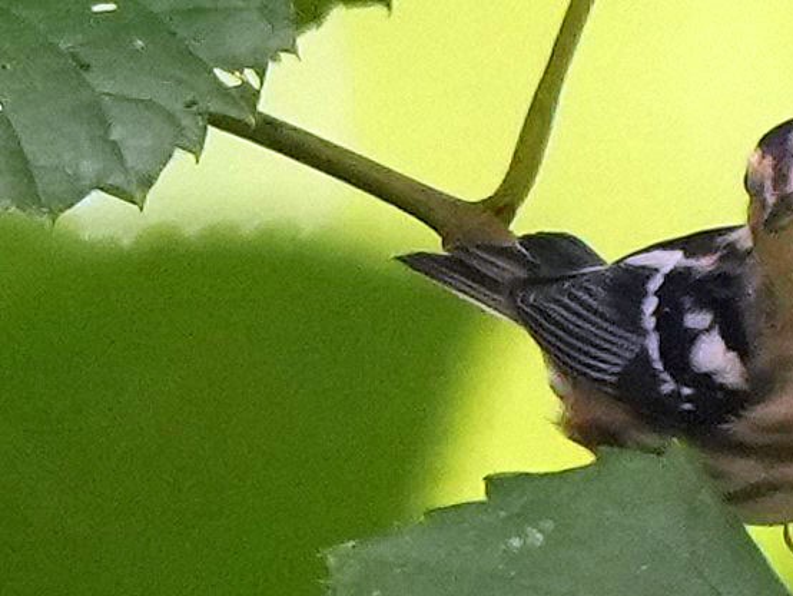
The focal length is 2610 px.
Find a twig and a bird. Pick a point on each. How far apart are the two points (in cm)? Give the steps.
Twig: pixel (372, 179), depth ~ 36.3 cm
Bird: pixel (773, 331), depth ~ 33.0 cm
Gap across the image ~ 5.8 cm
Depth gap = 36.3 - 33.0 = 3.3 cm
Distance = sqrt(gap across the image**2 + depth gap**2) = sqrt(5.8**2 + 3.3**2) = 6.7 cm
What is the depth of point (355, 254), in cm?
44.5
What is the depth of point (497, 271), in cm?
36.9
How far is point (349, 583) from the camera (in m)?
0.29
